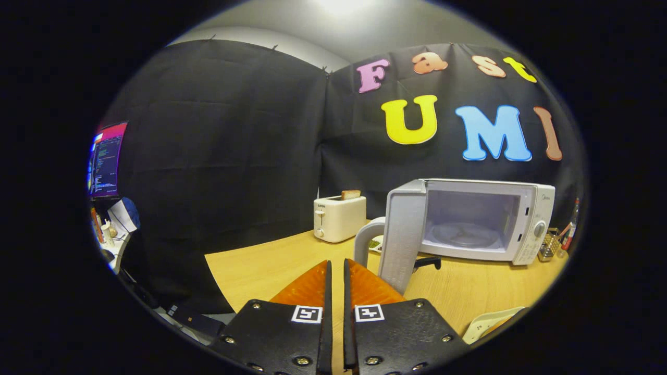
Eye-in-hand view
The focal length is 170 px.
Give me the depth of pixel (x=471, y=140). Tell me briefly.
In this image, the depth of pixel (x=471, y=140) is roughly 51 cm.
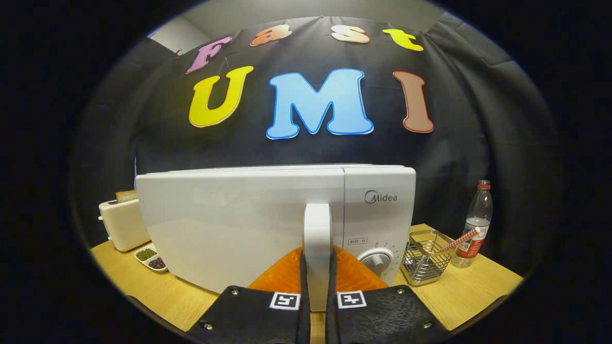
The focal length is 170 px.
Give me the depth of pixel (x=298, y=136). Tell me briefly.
In this image, the depth of pixel (x=298, y=136) is roughly 50 cm.
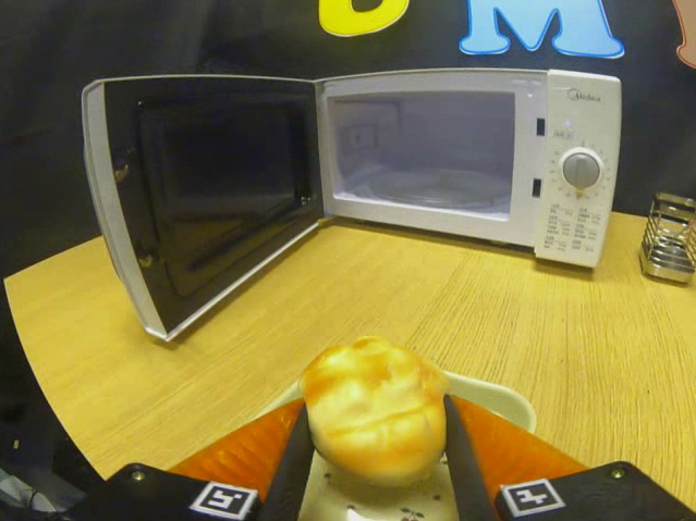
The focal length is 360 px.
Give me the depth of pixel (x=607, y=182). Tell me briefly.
In this image, the depth of pixel (x=607, y=182) is roughly 28 cm.
